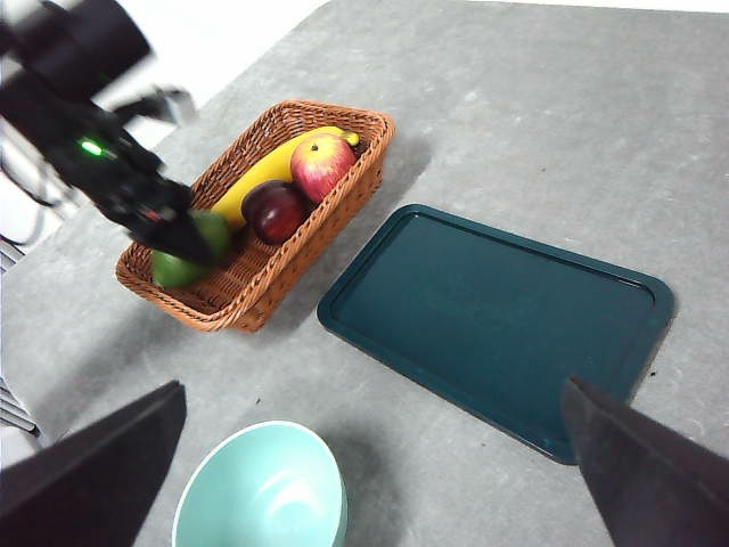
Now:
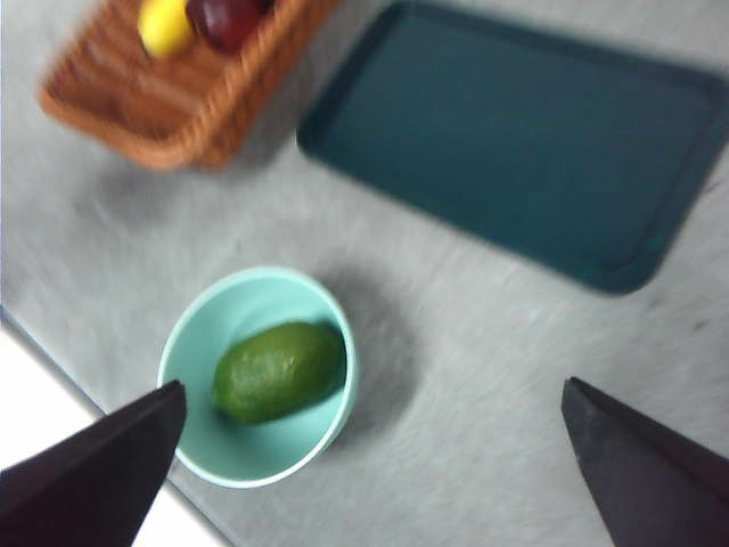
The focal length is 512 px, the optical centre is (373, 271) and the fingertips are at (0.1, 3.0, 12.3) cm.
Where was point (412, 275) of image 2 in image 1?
[403, 434]
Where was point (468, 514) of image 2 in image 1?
out of view
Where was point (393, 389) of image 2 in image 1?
[377, 543]
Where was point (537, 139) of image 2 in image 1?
[510, 323]
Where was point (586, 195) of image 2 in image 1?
[548, 373]
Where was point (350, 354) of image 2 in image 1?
[342, 502]
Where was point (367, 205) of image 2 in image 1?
[369, 370]
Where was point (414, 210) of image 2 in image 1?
[407, 376]
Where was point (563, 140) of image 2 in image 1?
[531, 325]
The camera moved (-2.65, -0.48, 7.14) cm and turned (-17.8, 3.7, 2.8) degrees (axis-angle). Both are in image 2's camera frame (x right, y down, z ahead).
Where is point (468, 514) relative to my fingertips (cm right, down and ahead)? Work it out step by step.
Same point in image 1: out of view, so can't triangulate
Depth ≈ 28.0 cm
Right of the camera = (x - centre x) · depth / focal length = (468 - 373) · 28.0 / 512 = 5.2 cm
Down from the camera = (y - centre y) · depth / focal length = (514 - 271) · 28.0 / 512 = 13.3 cm
From the fingertips = (right, down, depth) - fingertips = (5.2, 13.3, 28.0) - (0.1, 3.0, 12.3) = (5.1, 10.3, 15.7) cm
Between the fingers? no
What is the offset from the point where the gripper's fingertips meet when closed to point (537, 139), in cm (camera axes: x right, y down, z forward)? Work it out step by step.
Same point in image 1: (510, 323)
Lens distortion: small
With the camera's turn undone = (510, 323) rotated by (17.8, -3.7, -2.8) degrees = (476, 157)
Parallax in x = 476 - 537 = -61 px
Pixels from centre = 476 - 373 = 103 px
Depth = (focal length · move right - pixels from centre · move ahead) / parallax = (512 · (-2.65) - 103 · 7.14) / (-61) = (-1356.8 - 735.42) / (-61) = -2092.22 / (-61) = 34.3 cm
Right of the camera = (x - centre x) · depth / focal length = (537 - 373) · 34.3 / 512 = 11.0 cm
Down from the camera = (y - centre y) · depth / focal length = (139 - 271) · 34.3 / 512 = -8.8 cm
From the fingertips = (right, down, depth) - fingertips = (11.0, -8.8, 34.3) - (0.1, 3.0, 12.3) = (10.9, -11.8, 22.0) cm
Between the fingers? no
